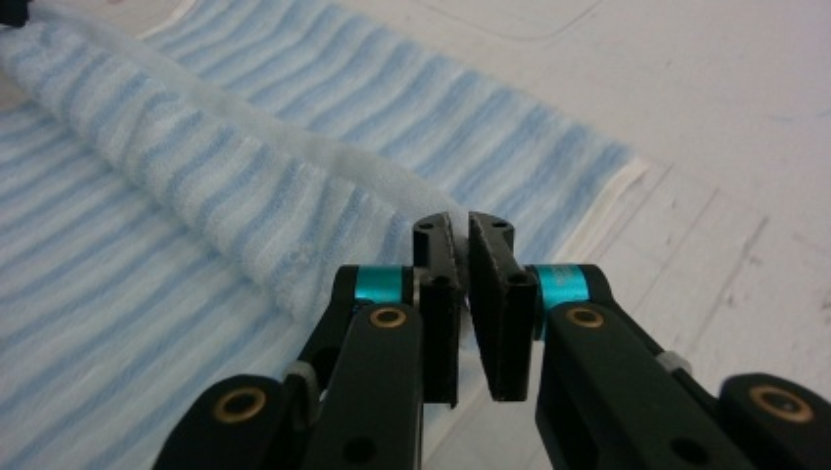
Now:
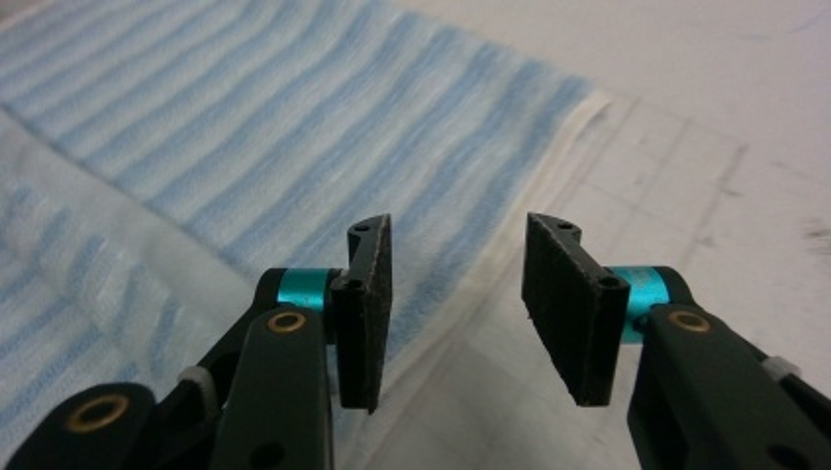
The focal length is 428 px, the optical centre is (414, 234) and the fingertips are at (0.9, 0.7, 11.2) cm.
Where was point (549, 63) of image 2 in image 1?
[594, 128]
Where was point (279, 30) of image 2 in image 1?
[352, 75]
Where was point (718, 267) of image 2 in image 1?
[739, 326]
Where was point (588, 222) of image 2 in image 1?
[621, 274]
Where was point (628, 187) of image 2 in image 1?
[659, 245]
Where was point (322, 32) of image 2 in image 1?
[391, 80]
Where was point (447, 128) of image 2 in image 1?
[500, 178]
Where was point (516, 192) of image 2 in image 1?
[561, 243]
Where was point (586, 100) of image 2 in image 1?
[627, 166]
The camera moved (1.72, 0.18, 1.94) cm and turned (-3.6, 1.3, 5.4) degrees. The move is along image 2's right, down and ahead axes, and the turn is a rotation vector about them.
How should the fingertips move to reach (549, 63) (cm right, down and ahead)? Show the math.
Match in image 1: (594, 128)
Lens distortion: small
With the camera's turn undone = (594, 128) rotated by (3.6, -1.3, -5.4) degrees = (574, 84)
Disparity in x = 574 - 549 = 25 px
Pixels from centre = 574 - 414 = 160 px
Depth = (focal length * move right - pixels from centre * move ahead) / disparity = (428 * 1.72 - 160 * 1.94) / 25 = (736.16 - 310.4) / 25 = 425.76 / 25 = 17.0 cm
Right of the camera = (x - centre x) * depth / focal length = (549 - 414) * 17.0 / 428 = 5.4 cm
Down from the camera = (y - centre y) * depth / focal length = (63 - 234) * 17.0 / 428 = -6.8 cm
From the fingertips = (right, down, depth) - fingertips = (5.4, -6.8, 17.0) - (0.9, 0.7, 11.2) = (4.5, -7.5, 5.8) cm
Between the fingers? no
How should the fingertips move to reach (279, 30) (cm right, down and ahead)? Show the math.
Match in image 1: (352, 75)
Lens distortion: small
With the camera's turn undone = (352, 75) rotated by (3.6, -1.3, -5.4) degrees = (324, 50)
Disparity in x = 324 - 279 = 45 px
Pixels from centre = 324 - 414 = -90 px
Depth = (focal length * move right - pixels from centre * move ahead) / disparity = (428 * 1.72 - (-90) * 1.94) / 45 = (736.16 - (-174.6)) / 45 = 910.76 / 45 = 20.2 cm
Right of the camera = (x - centre x) * depth / focal length = (279 - 414) * 20.2 / 428 = -6.4 cm
Down from the camera = (y - centre y) * depth / focal length = (30 - 234) * 20.2 / 428 = -9.6 cm
From the fingertips = (right, down, depth) - fingertips = (-6.4, -9.6, 20.2) - (0.9, 0.7, 11.2) = (-7.3, -10.3, 9.0) cm
Between the fingers? no
